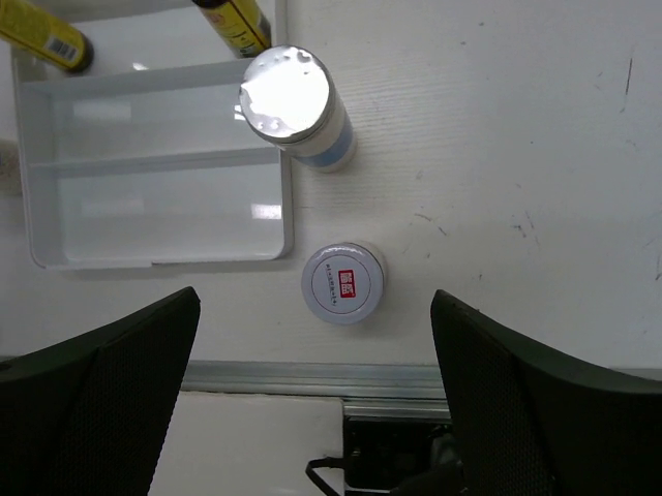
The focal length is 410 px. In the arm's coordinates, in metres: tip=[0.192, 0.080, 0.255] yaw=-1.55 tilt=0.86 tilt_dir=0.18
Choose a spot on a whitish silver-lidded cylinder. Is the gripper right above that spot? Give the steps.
Whitish silver-lidded cylinder: at (293, 107)
Going straight down, the gripper lands at: (359, 269)
Gap right in the picture: about -0.036 m
Gap up in the picture: about 0.102 m
Picture right, in the arm's axes = (cos(yaw), sin(yaw)) = (cos(-1.55), sin(-1.55)) = (0.021, -1.000)
Picture up, in the arm's axes = (-sin(yaw), cos(yaw)) = (1.000, 0.021)
Move = gap right * picture right + gap up * picture up = -0.036 * (0.021, -1.000) + 0.102 * (1.000, 0.021) = (0.101, 0.038) m
New position = tip + move = (0.192, 0.080) + (0.101, 0.038) = (0.293, 0.118) m
Distance to move = sqrt(0.101^2 + 0.038^2) = 0.108 m
Lined up (within 0.02 m)? 0.108 >= 0.02, so no
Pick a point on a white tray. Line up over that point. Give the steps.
White tray: at (146, 169)
Going straight down, the gripper lands at: (359, 269)
Gap right in the picture: about -0.234 m
Gap up in the picture: about 0.093 m
Picture right, in the arm's axes = (cos(yaw), sin(yaw)) = (cos(-1.55), sin(-1.55)) = (0.021, -1.000)
Picture up, in the arm's axes = (-sin(yaw), cos(yaw)) = (1.000, 0.021)
Move = gap right * picture right + gap up * picture up = -0.234 * (0.021, -1.000) + 0.093 * (1.000, 0.021) = (0.088, 0.236) m
New position = tip + move = (0.192, 0.080) + (0.088, 0.236) = (0.280, 0.316) m
Distance to move = sqrt(0.088^2 + 0.236^2) = 0.252 m
Lined up before the move (within 0.02 m)? 0.252 >= 0.02, so no
